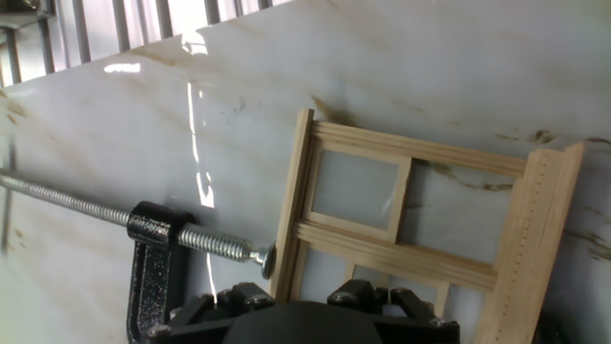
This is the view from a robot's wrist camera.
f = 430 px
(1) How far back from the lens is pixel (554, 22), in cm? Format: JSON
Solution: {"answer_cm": 22.4}
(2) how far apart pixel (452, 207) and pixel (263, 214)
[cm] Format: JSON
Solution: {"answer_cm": 12.2}
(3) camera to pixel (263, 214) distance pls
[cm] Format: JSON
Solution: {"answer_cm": 29.2}
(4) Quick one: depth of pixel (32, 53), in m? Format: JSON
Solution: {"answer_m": 0.365}
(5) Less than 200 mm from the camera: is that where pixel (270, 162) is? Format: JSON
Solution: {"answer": false}
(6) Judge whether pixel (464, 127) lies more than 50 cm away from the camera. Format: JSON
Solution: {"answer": false}
